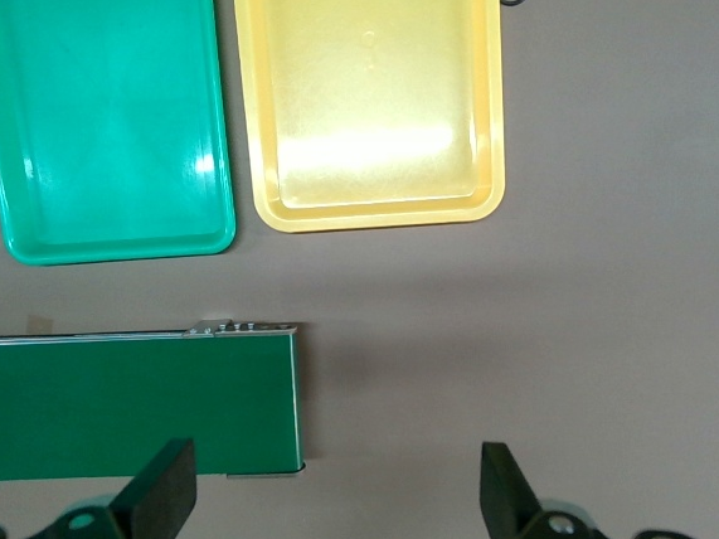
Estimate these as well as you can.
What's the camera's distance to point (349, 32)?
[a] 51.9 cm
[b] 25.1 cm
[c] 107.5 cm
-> [a] 51.9 cm
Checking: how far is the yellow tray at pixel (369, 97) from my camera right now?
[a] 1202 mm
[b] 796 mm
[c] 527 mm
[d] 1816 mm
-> [c] 527 mm
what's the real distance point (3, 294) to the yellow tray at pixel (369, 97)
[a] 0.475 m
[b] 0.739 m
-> [a] 0.475 m
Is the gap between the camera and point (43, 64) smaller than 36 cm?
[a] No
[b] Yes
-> [a] No
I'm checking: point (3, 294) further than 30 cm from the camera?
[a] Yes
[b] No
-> [a] Yes
